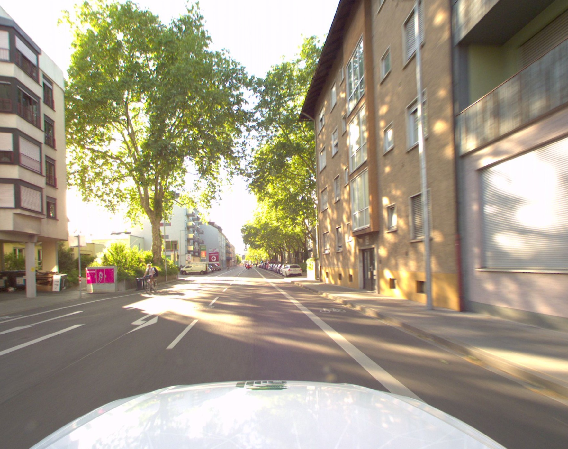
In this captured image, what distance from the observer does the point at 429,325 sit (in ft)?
21.0

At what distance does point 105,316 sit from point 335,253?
13.6 m

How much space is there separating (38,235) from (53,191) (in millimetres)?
3339

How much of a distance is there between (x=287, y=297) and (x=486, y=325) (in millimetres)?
7794

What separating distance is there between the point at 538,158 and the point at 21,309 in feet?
57.5

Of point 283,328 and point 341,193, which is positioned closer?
point 283,328

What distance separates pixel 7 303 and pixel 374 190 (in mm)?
18028

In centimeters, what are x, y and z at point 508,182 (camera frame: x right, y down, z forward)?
(475, -83, 728)

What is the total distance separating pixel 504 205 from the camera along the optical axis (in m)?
7.33

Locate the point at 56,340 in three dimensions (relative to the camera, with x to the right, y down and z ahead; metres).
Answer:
(-4.85, 2.41, 5.98)

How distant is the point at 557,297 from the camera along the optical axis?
5.97 metres

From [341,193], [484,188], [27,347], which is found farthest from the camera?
[341,193]

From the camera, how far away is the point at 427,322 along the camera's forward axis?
6.78 meters

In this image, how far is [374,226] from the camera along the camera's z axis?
1324 centimetres

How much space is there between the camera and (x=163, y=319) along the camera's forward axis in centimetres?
803

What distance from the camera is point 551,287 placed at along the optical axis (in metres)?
6.07

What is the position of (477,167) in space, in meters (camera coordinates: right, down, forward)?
(4.58, -1.29, 8.12)

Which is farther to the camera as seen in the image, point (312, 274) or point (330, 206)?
point (312, 274)

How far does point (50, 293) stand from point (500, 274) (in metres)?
22.9

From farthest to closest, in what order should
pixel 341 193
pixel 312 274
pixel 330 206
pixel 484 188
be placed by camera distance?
pixel 312 274
pixel 330 206
pixel 341 193
pixel 484 188

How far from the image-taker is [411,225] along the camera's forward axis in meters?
10.9

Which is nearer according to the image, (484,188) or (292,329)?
(292,329)

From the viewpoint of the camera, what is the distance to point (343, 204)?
58.7 feet
